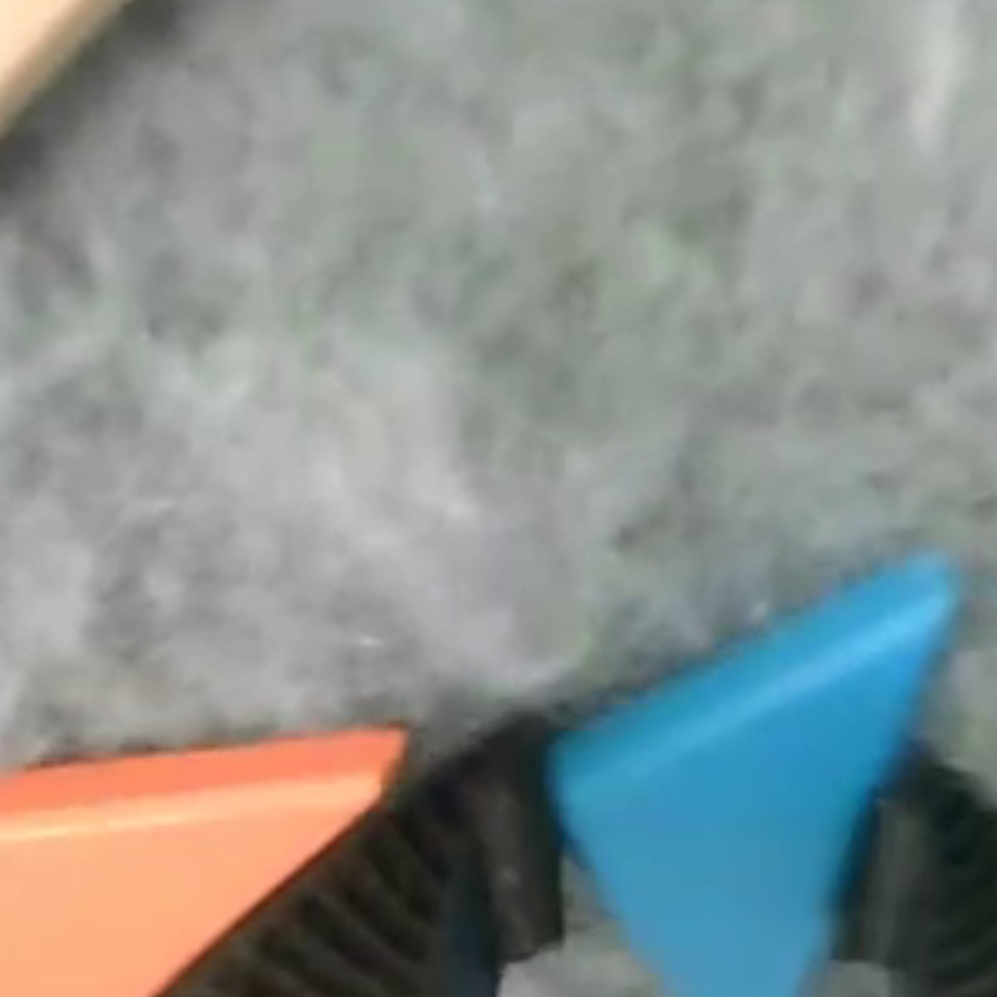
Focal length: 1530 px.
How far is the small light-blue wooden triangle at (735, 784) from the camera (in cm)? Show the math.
True size: about 2.3 cm
Endpoints: (582, 728), (860, 831)
Size in pixels = sqrt((860 - 582)^2 + (831 - 728)^2) = 296 px
Distance = focal length * true size / size in pixels = 1530 * 2.3 / 296 = 11.9 cm
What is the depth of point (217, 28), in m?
0.10
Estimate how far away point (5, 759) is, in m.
0.12
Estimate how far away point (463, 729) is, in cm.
12.2
